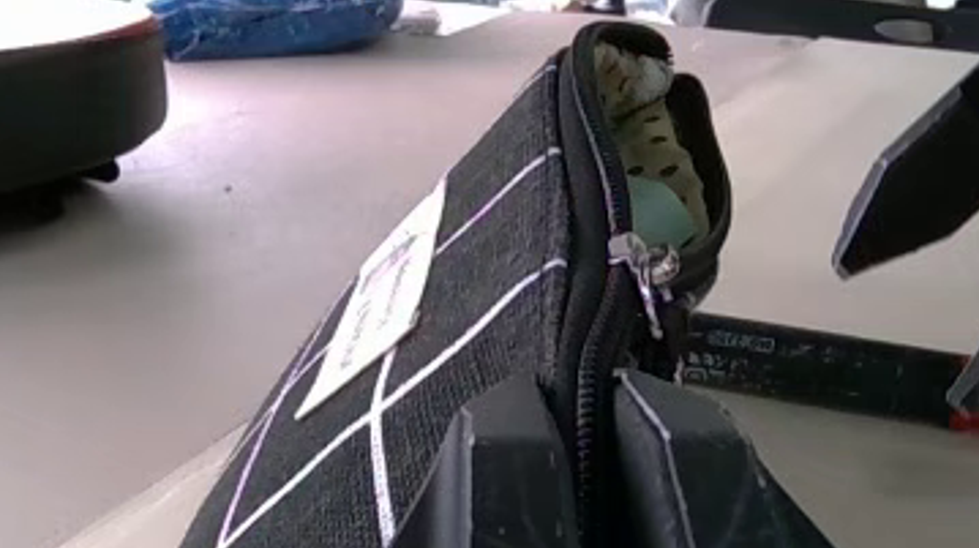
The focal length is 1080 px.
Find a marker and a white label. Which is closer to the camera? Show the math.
Marker: pixel (767, 361), depth: about 27.8 cm
White label: pixel (377, 320), depth: about 15.9 cm
Depths: 15.9 < 27.8
Answer: white label
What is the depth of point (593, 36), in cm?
17.9
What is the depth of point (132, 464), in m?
0.261
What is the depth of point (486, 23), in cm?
73.2
